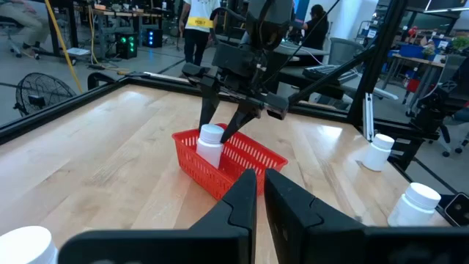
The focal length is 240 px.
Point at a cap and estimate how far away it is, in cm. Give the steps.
Position in the image: (212, 131)
Edge pixels: (201, 131), (221, 135)
Apparent size = √((221 - 201)² + (135 - 131)²) = 20 px
True size ≈ 3.2 cm
Depth = focal length · true size / apparent size = 240 · 3.2 / 20 = 38.4 cm
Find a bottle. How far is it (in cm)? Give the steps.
Position in the image: (209, 145)
Edge pixels: (197, 142), (222, 148)
Apparent size = √((222 - 197)² + (148 - 142)²) = 26 px
True size ≈ 4.0 cm
Depth = focal length · true size / apparent size = 240 · 4.0 / 26 = 36.9 cm
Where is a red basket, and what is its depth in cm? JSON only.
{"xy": [245, 155], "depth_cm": 41.3}
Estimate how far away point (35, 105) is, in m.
1.34
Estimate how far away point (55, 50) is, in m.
3.46
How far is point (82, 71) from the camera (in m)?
3.21
